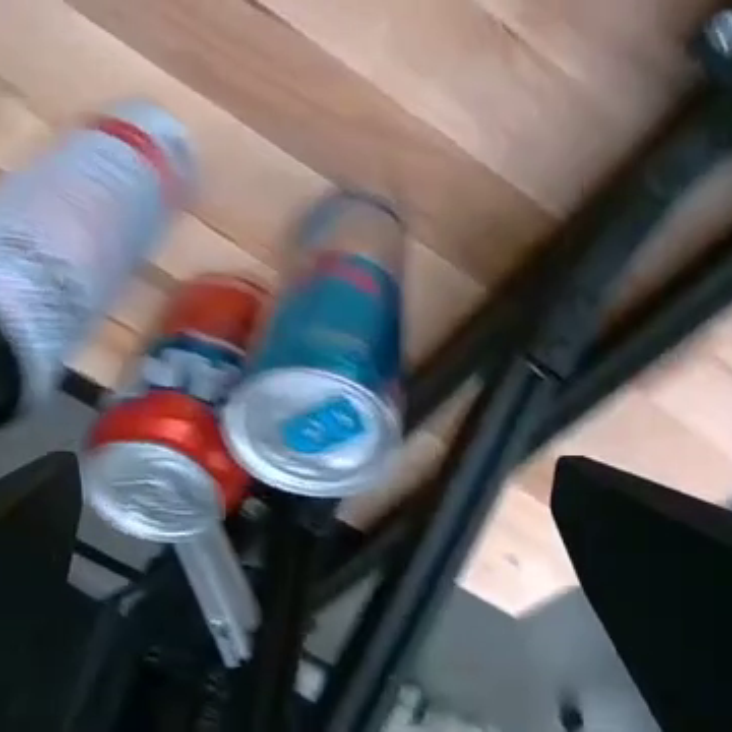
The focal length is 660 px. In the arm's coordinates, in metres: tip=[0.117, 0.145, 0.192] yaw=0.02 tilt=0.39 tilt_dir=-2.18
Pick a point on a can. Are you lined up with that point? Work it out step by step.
Can: pixel (314, 407)
Where the gripper would land: (417, 104)
Error right in the picture ≈ -0.015 m
Error up in the picture ≈ -0.051 m
Picture right, in the arm's axes = (cos(yaw), sin(yaw)) = (cos(0.02), sin(0.02)) = (1.000, 0.020)
Picture up, in the arm's axes = (-sin(yaw), cos(yaw)) = (-0.020, 1.000)
Move = error right × picture right + error up × picture up = -0.015 × (1.000, 0.020) + (-0.051) × (-0.020, 1.000) = (-0.014, -0.051) m
Target = tip + move = (0.117, 0.145) + (-0.014, -0.051) = (0.103, 0.094) m
Distance to move = √((-0.014)² + (-0.051)²) = 0.053 m
Lined up (within 0.02 m)? 0.053 ≥ 0.02, so no
